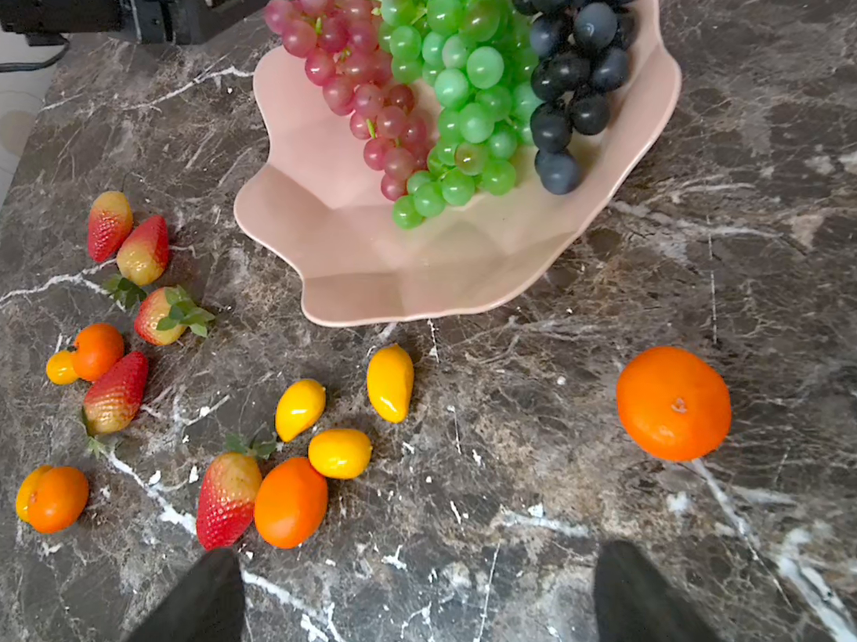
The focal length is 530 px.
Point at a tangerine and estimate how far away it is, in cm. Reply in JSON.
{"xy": [674, 391], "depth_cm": 21.0}
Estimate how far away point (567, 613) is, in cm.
23.2
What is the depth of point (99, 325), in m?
0.423
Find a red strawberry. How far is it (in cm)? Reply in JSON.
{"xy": [110, 222], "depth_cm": 46.0}
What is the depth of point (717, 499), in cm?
21.8
